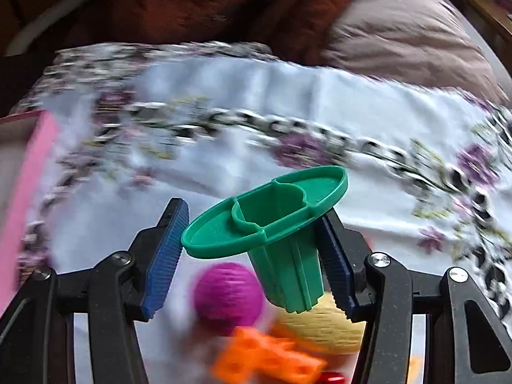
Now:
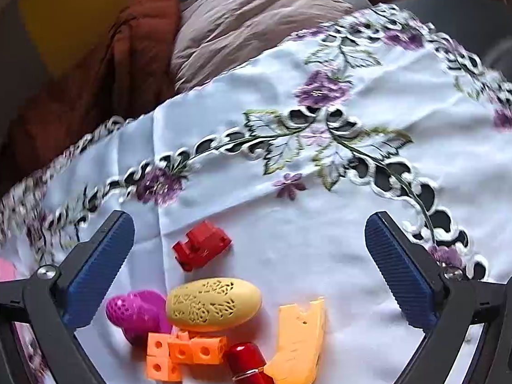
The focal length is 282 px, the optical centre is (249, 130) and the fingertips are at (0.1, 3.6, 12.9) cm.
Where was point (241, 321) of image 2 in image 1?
[348, 352]
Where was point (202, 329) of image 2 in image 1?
[308, 346]
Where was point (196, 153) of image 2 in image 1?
[359, 150]
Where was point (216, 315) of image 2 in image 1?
[335, 340]
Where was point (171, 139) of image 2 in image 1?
[332, 114]
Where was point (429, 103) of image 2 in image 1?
out of view
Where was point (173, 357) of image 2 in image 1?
[257, 362]
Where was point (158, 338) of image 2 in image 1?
[251, 337]
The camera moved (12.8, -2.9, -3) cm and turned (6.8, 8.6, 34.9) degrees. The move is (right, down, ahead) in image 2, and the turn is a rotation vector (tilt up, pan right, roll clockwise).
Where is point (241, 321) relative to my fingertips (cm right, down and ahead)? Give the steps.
Same point in image 1: (348, 352)
Lens distortion: too large to triangulate
Depth ≈ 15.9 cm
Right of the camera ≈ -0.6 cm
Down from the camera ≈ 12.9 cm
From the fingertips = (right, down, depth) − fingertips = (-0.6, 12.9, 15.9) − (0.1, 3.6, 12.9) = (-0.7, 9.3, 3.0) cm
Between the fingers? no
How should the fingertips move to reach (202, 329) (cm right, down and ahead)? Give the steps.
Same point in image 1: (308, 346)
Lens distortion: too large to triangulate
Depth ≈ 16.0 cm
Right of the camera ≈ -3.3 cm
Down from the camera ≈ 14.0 cm
From the fingertips = (right, down, depth) − fingertips = (-3.3, 14.0, 16.0) − (0.1, 3.6, 12.9) = (-3.4, 10.4, 3.1) cm
Between the fingers? no
